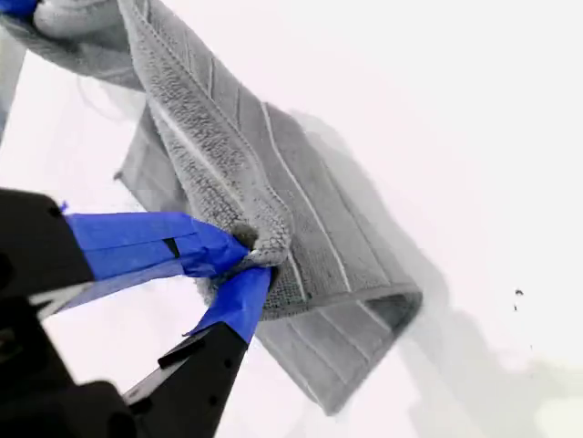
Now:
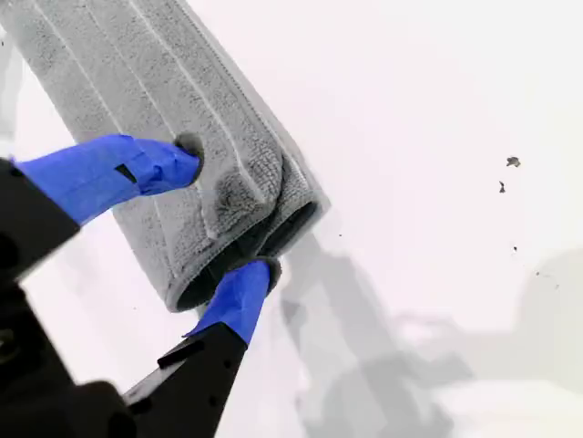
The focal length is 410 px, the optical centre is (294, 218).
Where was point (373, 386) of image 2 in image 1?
out of view
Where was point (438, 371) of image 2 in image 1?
out of view
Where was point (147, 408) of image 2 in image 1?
on the gripper
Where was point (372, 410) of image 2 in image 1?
out of view
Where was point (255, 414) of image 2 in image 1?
out of view
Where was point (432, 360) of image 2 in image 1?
out of view
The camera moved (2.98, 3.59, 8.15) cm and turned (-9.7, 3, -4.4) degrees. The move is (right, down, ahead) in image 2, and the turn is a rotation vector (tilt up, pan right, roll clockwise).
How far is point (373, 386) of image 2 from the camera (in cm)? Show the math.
In image 1: out of view, so can't triangulate
Estimated depth ≈ 17.7 cm
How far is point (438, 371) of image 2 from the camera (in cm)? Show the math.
In image 1: out of view, so can't triangulate
Estimated depth ≈ 16.1 cm
